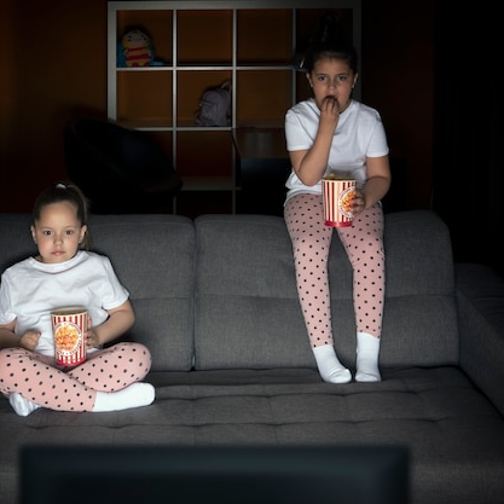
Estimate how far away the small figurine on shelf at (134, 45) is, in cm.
726.6
